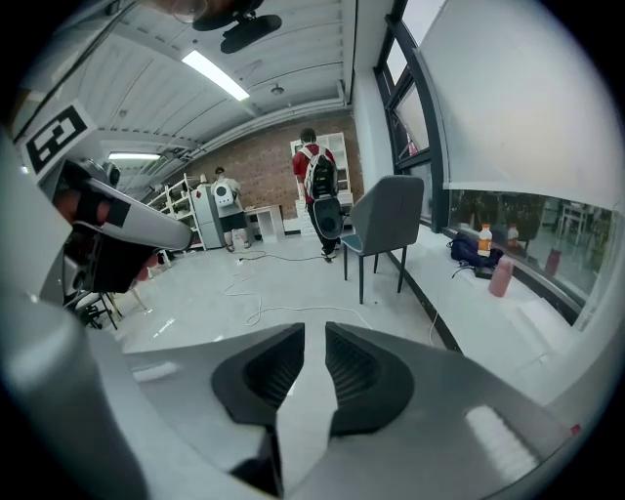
What's the camera depth reading for the point at [315, 195]? 154 cm.
What's the depth to the point at [355, 235]? 111 cm.
Compared with the point at [370, 301], is the point at [287, 236] closer to the camera? Write 1 for yes and 0 for no. 0
